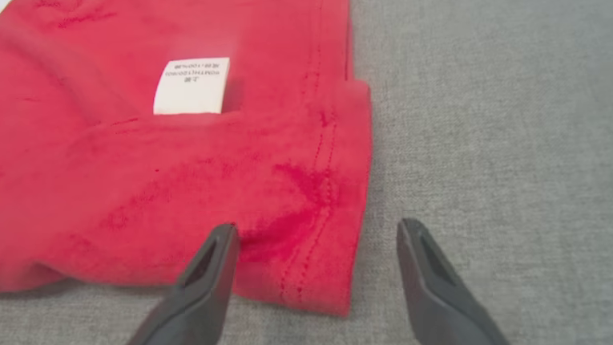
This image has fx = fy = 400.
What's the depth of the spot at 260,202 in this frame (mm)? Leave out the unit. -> 125
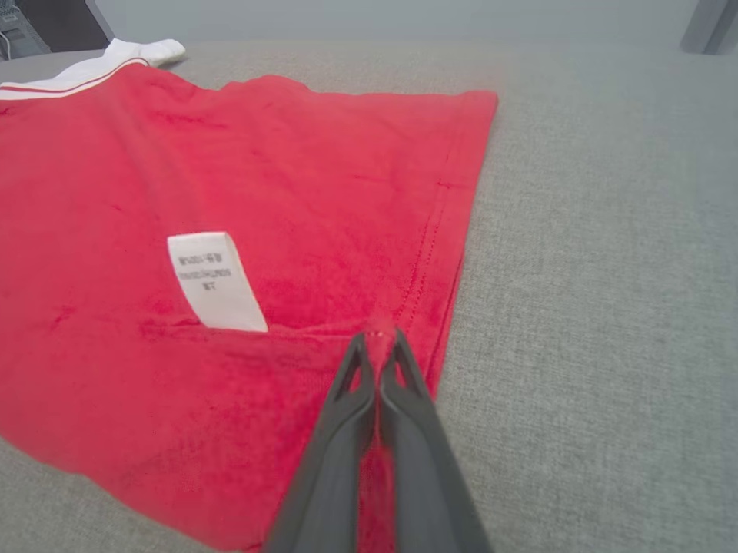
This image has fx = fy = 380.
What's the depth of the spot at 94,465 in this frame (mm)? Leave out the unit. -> 127
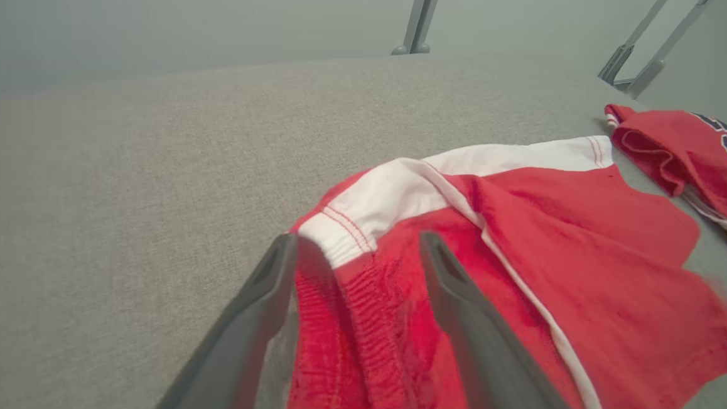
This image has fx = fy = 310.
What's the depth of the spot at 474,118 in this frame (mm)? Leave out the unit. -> 297
